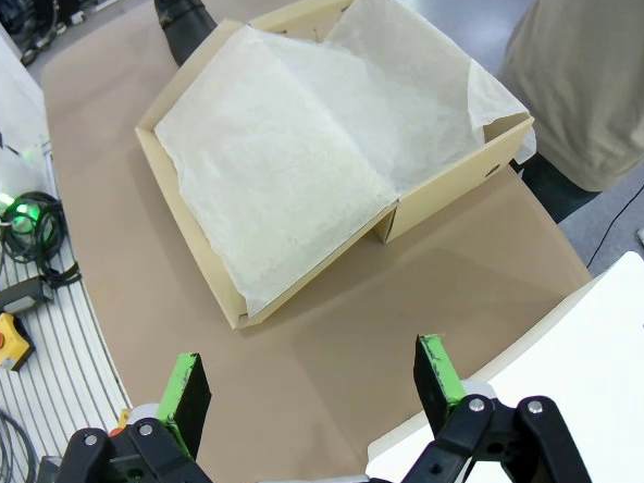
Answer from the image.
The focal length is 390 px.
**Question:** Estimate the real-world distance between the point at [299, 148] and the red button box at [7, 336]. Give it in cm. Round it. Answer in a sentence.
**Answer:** The point at [299, 148] and the red button box at [7, 336] are 61 cm apart.

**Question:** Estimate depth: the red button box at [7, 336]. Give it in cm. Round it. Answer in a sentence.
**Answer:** The red button box at [7, 336] has a depth from the camera of 52 cm.

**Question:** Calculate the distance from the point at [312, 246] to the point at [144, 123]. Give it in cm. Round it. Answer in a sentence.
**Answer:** Going straight from the point at [312, 246] to the point at [144, 123] covers 32 cm.

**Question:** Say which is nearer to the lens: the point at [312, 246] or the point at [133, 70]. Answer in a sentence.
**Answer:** In this photo, of the point at [312, 246] and the point at [133, 70], the one closer to the camera is the point at [312, 246].

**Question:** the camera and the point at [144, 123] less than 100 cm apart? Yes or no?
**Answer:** yes

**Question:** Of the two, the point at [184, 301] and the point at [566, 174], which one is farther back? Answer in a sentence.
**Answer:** For the point at [184, 301] versus the point at [566, 174], the deeper object is the point at [566, 174].

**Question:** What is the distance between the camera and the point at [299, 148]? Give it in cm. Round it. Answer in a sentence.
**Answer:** The point at [299, 148] has a depth from the camera of 42 cm.

